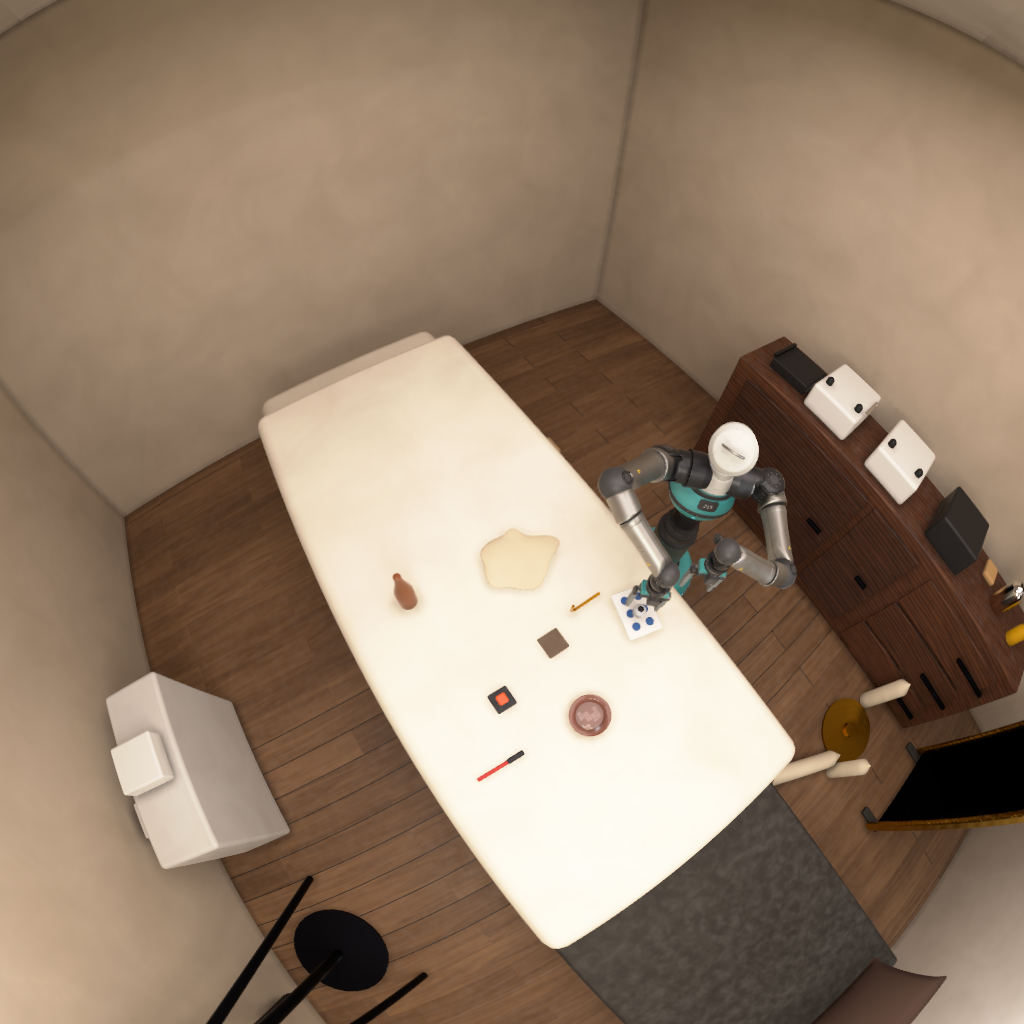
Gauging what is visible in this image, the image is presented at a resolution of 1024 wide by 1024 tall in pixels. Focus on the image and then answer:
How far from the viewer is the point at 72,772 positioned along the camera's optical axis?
3.103ft

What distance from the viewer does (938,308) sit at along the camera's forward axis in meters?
1.363

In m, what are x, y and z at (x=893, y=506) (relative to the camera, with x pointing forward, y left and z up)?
(1.572, -1.662, 0.024)

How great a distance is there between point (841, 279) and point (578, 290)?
6.731ft

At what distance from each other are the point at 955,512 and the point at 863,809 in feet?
5.171

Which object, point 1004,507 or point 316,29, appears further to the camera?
point 1004,507

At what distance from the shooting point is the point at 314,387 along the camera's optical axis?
1997mm

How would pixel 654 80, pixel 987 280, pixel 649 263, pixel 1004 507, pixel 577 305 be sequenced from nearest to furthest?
pixel 987 280, pixel 1004 507, pixel 654 80, pixel 649 263, pixel 577 305

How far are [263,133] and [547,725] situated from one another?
2.547 m

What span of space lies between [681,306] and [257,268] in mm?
2607

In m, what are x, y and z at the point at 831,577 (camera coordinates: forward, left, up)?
(2.023, -1.654, -0.339)

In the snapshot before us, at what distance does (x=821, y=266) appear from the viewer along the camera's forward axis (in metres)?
1.817

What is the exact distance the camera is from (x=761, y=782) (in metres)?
1.126

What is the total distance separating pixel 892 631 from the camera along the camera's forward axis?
1.745 meters

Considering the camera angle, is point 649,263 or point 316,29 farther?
point 649,263

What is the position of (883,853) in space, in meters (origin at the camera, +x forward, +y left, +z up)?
(1.466, -1.999, -1.838)

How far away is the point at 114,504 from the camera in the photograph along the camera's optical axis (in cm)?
224.4

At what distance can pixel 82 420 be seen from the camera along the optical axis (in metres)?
1.748

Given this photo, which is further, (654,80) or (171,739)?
(654,80)

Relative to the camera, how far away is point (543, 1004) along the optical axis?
3.995 ft

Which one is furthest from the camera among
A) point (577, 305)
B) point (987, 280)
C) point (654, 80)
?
point (577, 305)

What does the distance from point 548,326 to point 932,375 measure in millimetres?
2597

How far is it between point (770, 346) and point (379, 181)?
2159mm
